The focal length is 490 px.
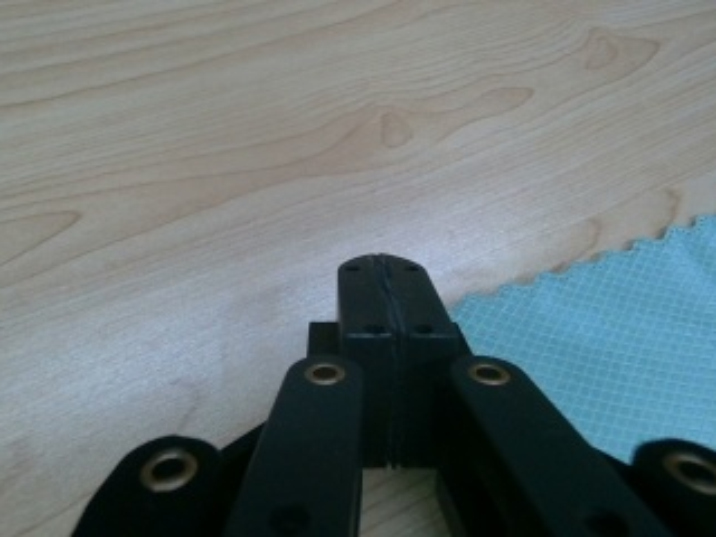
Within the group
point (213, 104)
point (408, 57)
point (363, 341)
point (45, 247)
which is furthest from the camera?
point (408, 57)

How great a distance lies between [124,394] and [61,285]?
3.7 cm

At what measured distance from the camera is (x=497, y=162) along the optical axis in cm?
16.9

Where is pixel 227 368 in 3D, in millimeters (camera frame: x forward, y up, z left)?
(127, -26, 35)

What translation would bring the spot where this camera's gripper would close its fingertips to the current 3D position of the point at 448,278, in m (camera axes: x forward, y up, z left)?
(0.033, 0.005, -0.024)

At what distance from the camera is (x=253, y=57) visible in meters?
0.177

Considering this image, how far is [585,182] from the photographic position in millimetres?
170

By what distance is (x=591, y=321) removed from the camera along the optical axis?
147 mm

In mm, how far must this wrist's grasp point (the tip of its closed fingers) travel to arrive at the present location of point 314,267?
34

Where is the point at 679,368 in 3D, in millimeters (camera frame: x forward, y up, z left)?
(144, -29, -92)

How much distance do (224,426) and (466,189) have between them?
104mm

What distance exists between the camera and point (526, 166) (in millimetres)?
170

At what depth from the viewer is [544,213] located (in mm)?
162

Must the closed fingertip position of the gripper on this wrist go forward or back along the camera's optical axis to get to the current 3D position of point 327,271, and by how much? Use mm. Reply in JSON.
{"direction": "forward", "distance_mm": 29}

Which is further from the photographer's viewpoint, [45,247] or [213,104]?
[213,104]

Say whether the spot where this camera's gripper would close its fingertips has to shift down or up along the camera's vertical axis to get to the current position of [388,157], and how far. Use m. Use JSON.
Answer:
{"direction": "up", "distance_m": 0.045}

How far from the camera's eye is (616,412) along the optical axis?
13.6 cm

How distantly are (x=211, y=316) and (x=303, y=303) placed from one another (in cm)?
2.6

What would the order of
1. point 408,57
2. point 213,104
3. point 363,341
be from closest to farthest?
point 363,341
point 213,104
point 408,57

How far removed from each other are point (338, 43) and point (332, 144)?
0.049 m

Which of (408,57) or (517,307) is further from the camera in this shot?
(408,57)

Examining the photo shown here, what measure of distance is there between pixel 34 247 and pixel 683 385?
18.9cm

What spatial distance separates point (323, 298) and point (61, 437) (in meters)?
0.075

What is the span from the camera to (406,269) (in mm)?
110

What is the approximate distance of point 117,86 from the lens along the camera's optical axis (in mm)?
163

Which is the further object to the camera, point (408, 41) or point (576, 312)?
point (408, 41)

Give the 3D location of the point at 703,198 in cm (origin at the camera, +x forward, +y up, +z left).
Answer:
(17.3, 2.4, -11.9)
